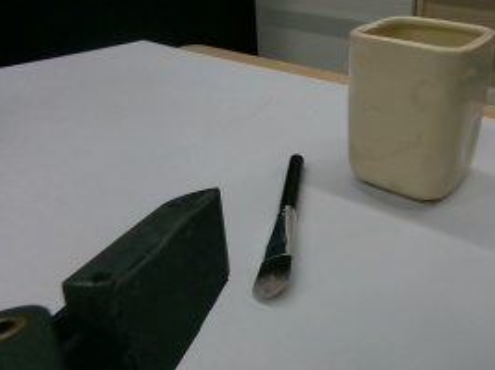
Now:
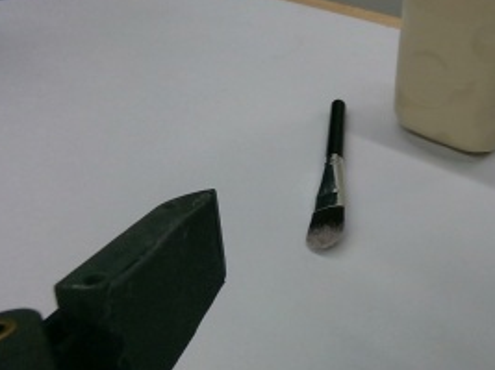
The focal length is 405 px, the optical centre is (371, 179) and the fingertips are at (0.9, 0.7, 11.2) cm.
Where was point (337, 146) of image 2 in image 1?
[291, 198]
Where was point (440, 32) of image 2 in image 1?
[382, 88]
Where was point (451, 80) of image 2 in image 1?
[395, 131]
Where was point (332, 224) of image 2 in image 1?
[278, 273]
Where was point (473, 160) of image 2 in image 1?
[425, 207]
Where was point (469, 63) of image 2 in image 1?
[410, 115]
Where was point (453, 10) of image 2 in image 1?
[391, 68]
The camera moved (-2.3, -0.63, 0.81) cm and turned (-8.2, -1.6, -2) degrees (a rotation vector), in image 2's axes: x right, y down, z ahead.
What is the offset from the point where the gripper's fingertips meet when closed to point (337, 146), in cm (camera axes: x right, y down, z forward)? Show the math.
Match in image 1: (291, 198)
Lens distortion: small
Without the rotation = (291, 198) rotated by (8.2, 1.6, 2) degrees = (303, 137)
Disparity in x = 303 - 337 = -34 px
Pixels from centre = 303 - 371 = -68 px
Depth = (focal length * move right - pixels from centre * move ahead) / disparity = (405 * (-2.3) - (-68) * 0.81) / (-34) = (-931.5 - (-55.08)) / (-34) = -876.42 / (-34) = 25.8 cm
Right of the camera = (x - centre x) * depth / focal length = (337 - 371) * 25.8 / 405 = -2.2 cm
Down from the camera = (y - centre y) * depth / focal length = (146 - 179) * 25.8 / 405 = -2.1 cm
From the fingertips = (right, down, depth) - fingertips = (-2.2, -2.1, 25.8) - (0.9, 0.7, 11.2) = (-3.1, -2.8, 14.6) cm
Is that point where the fingertips would close? no
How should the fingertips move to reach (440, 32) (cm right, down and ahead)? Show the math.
Match in image 1: (382, 88)
Lens distortion: small
Without the rotation = (382, 88) rotated by (8.2, 1.6, 2) degrees = (398, 25)
Disparity in x = 398 - 440 = -42 px
Pixels from centre = 398 - 371 = 27 px
Depth = (focal length * move right - pixels from centre * move ahead) / disparity = (405 * (-2.3) - 27 * 0.81) / (-42) = (-931.5 - 21.87) / (-42) = -953.37 / (-42) = 22.7 cm
Right of the camera = (x - centre x) * depth / focal length = (440 - 371) * 22.7 / 405 = 3.9 cm
Down from the camera = (y - centre y) * depth / focal length = (32 - 179) * 22.7 / 405 = -8.2 cm
From the fingertips = (right, down, depth) - fingertips = (3.9, -8.2, 22.7) - (0.9, 0.7, 11.2) = (3.0, -8.9, 11.5) cm
Is that point where the fingertips would close? no
